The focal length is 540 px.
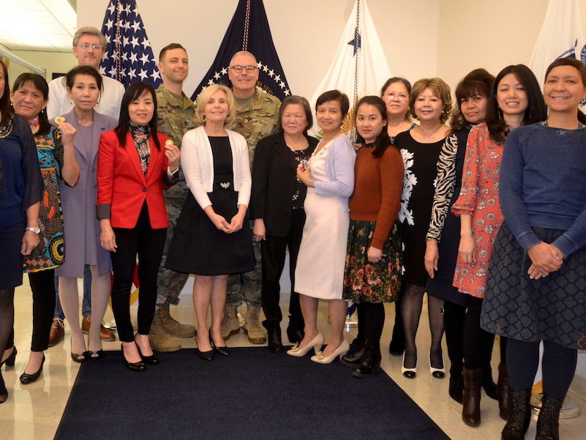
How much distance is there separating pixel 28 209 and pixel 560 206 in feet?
7.77

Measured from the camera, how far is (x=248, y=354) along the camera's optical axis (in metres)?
3.40

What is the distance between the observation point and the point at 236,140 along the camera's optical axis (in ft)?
10.8

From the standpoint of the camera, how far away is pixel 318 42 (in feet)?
15.7

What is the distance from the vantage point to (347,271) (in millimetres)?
3090

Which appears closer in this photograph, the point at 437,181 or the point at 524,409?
the point at 524,409

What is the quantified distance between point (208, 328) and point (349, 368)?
107 cm

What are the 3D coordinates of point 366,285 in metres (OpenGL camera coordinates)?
(0.41, -0.36, -3.01)

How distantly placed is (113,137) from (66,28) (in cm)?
820

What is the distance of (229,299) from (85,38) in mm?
1984

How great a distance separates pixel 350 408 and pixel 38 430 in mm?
1446

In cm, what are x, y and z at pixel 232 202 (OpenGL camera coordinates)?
(-36, 10, -323)

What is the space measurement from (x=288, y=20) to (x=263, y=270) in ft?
7.87

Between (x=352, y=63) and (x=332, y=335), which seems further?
(x=352, y=63)

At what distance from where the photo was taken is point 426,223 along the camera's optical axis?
3.01m

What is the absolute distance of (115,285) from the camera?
2996 mm

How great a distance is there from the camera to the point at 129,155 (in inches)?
115

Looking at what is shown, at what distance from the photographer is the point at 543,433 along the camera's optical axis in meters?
2.33

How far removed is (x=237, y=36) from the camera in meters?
4.47

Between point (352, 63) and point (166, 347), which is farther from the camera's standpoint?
point (352, 63)

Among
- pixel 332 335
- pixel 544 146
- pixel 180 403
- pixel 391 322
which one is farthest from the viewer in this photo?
pixel 391 322

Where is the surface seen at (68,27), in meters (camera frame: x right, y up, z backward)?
(-4.09, 3.51, -9.78)

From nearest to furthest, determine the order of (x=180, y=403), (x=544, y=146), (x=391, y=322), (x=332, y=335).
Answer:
(x=544, y=146)
(x=180, y=403)
(x=332, y=335)
(x=391, y=322)
